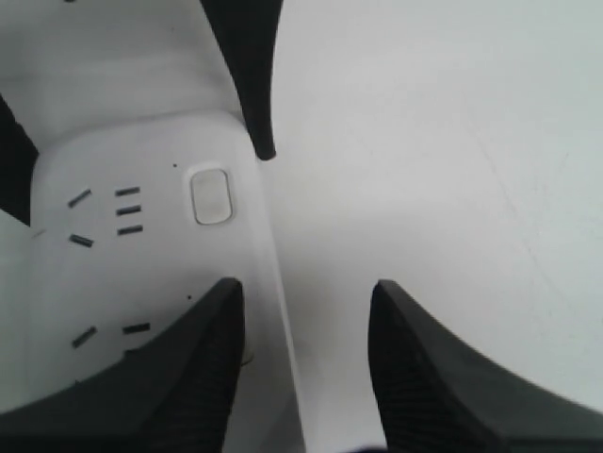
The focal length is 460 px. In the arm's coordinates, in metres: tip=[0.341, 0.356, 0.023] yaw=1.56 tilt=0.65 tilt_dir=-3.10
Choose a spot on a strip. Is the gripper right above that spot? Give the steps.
Strip: pixel (130, 230)
Where the gripper would land: (307, 339)
Error right in the picture ≈ -0.052 m
Error up in the picture ≈ 0.029 m
Picture right, in the arm's axes = (cos(yaw), sin(yaw)) = (cos(1.56), sin(1.56)) = (0.011, 1.000)
Picture up, in the arm's axes = (-sin(yaw), cos(yaw)) = (-1.000, 0.011)
Move = error right × picture right + error up × picture up = -0.052 × (0.011, 1.000) + 0.029 × (-1.000, 0.011) = (-0.030, -0.052) m
Target = tip + move = (0.341, 0.356) + (-0.030, -0.052) = (0.311, 0.304) m
Length of the move = √((-0.030)² + (-0.052)²) = 0.060 m
Lined up (within 0.02 m)? 0.060 ≥ 0.02, so no
